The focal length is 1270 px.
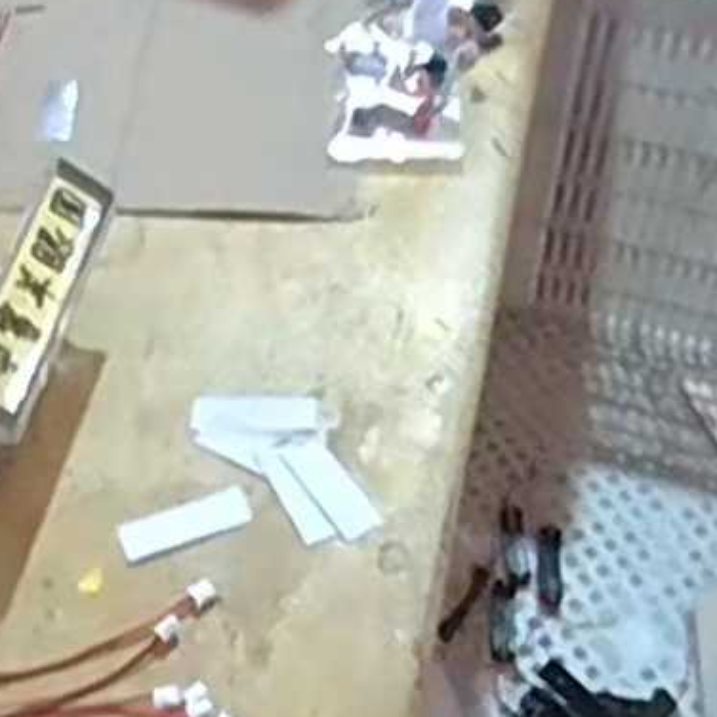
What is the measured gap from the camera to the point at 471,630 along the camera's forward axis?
0.874 meters

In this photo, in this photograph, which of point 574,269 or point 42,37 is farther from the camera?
point 574,269

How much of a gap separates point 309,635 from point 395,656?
3.0cm

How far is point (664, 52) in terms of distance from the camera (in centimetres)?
90.7

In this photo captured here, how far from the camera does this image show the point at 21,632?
1.374 feet

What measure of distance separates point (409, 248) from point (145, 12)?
214 mm

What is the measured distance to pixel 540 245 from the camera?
1.055 meters

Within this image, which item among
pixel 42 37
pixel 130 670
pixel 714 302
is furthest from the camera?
pixel 714 302

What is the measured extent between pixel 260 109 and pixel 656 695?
1.576ft

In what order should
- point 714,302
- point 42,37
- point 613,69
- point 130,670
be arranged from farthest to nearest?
1. point 714,302
2. point 613,69
3. point 42,37
4. point 130,670

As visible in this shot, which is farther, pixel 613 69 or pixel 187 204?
pixel 613 69

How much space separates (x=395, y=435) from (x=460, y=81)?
0.218m

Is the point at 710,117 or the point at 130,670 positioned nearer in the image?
the point at 130,670

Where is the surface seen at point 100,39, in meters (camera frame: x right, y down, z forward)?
(-0.129, -0.159, 0.642)

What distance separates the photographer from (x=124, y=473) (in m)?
0.466

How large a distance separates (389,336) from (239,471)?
3.55 inches

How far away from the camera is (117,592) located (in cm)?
42.9

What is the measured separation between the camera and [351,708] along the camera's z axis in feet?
1.316

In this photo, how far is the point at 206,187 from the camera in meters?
0.572

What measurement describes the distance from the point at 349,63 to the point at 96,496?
0.270m

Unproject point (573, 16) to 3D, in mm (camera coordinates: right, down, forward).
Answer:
(147, -235, 908)

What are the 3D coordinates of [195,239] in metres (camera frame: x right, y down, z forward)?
(-0.071, -0.051, 0.551)

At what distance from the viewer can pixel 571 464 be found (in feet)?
3.249
